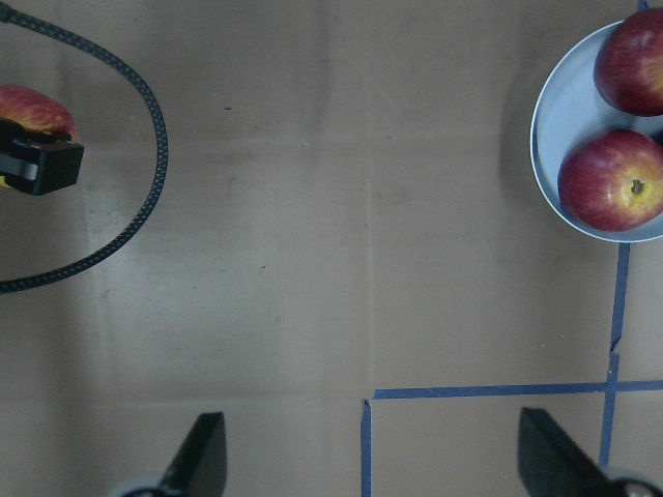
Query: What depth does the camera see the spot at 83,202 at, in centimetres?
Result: Roughly 42.3 centimetres.
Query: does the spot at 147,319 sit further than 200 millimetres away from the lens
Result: Yes
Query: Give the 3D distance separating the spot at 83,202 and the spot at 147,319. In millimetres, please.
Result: Best guess: 119 millimetres.
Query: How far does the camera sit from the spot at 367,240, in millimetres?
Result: Its depth is about 432 millimetres.
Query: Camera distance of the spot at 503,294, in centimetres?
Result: Looks like 44.3 centimetres.
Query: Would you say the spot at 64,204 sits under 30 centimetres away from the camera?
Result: No
